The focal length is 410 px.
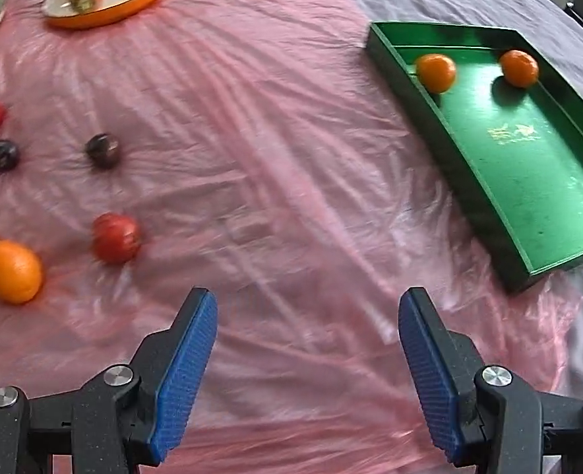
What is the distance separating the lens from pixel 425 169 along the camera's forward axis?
30.5 centimetres

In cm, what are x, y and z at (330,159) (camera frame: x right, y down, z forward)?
(2.9, -5.7, 29.4)

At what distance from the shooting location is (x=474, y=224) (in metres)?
0.280

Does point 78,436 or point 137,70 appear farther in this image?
point 137,70

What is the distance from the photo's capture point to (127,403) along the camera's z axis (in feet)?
0.246

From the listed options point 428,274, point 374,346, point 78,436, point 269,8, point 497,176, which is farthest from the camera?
point 269,8

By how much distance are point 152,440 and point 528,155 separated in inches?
14.93

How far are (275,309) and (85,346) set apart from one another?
4.62 inches

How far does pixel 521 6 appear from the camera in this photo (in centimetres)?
51.0

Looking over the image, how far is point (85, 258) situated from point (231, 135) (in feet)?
0.462

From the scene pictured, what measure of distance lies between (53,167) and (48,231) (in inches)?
2.31

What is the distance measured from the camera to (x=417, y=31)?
39.2 cm

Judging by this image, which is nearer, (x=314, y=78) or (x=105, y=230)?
(x=105, y=230)

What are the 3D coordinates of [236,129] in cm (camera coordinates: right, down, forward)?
(-4.2, -8.2, 30.0)

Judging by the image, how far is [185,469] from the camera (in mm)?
183

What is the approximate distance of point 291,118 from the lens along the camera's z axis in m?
0.307

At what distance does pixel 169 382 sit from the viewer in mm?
81

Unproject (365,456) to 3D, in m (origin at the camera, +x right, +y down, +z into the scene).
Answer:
(0.039, 0.121, 0.195)

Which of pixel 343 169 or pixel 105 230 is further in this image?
pixel 343 169

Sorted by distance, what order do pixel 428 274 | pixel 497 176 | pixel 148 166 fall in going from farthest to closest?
pixel 497 176 → pixel 148 166 → pixel 428 274

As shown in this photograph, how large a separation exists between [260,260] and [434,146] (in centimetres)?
17.3

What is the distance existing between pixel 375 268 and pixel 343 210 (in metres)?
0.047

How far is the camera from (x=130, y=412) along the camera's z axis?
0.073m
